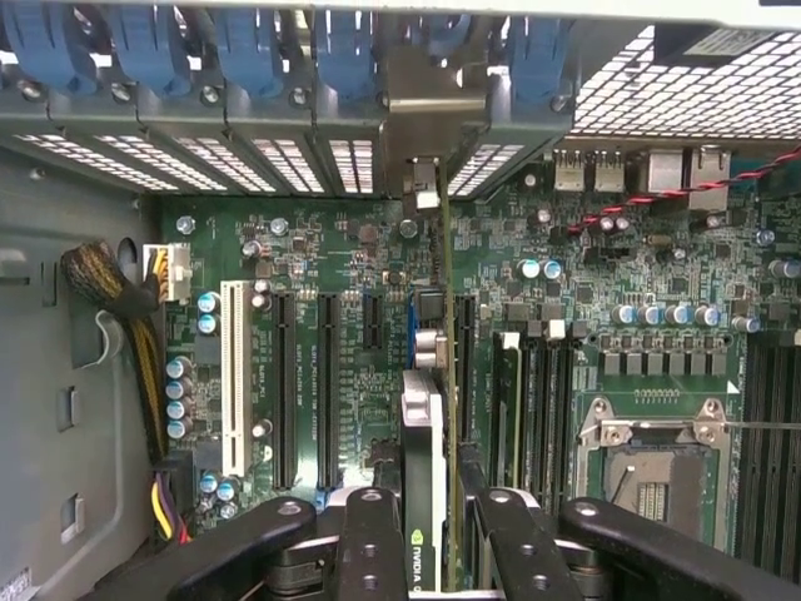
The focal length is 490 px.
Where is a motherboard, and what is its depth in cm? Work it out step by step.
Location: (607, 332)
Endpoints: (167, 340), (747, 360)
Size in the image = √((747 − 167)² + (360 − 340)²) = 580 px
Physical size ≈ 27.6 cm
Depth = focal length × physical size / size in the image = 490 × 27.6 / 580 = 23.3 cm
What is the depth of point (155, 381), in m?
0.21
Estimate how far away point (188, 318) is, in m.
0.22
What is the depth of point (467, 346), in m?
0.22
